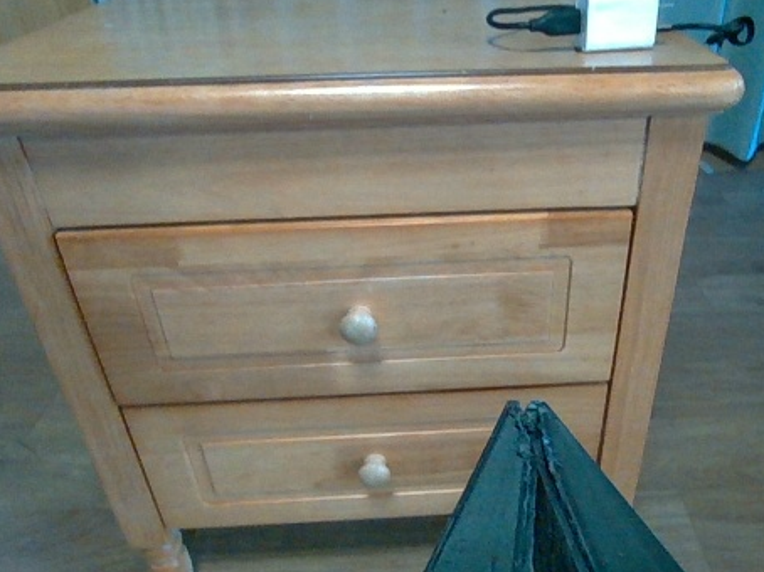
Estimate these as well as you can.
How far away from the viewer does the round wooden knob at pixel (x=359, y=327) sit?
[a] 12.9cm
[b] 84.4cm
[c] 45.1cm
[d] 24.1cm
[c]

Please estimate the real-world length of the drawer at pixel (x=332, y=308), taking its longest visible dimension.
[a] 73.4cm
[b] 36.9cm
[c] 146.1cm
[b]

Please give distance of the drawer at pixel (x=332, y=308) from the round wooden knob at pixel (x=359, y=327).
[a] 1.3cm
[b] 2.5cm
[b]

